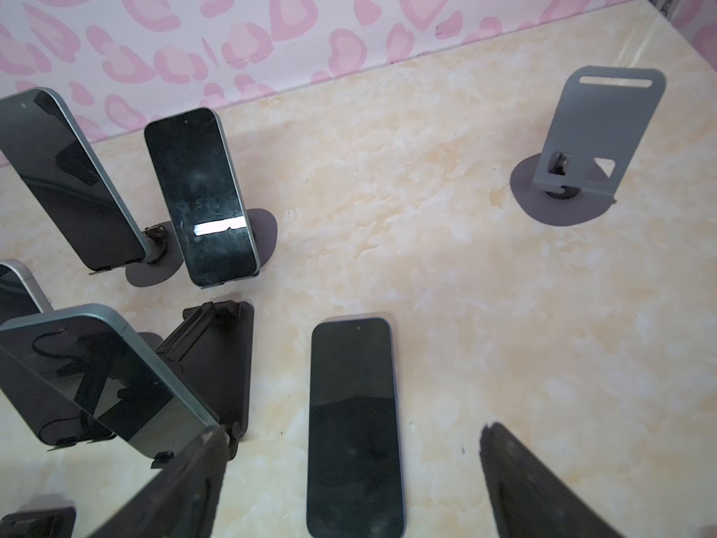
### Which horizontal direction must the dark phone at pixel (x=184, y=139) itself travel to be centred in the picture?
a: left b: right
b

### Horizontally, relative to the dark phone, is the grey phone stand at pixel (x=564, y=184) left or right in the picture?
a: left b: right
b

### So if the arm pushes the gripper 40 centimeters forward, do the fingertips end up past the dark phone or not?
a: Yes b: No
a

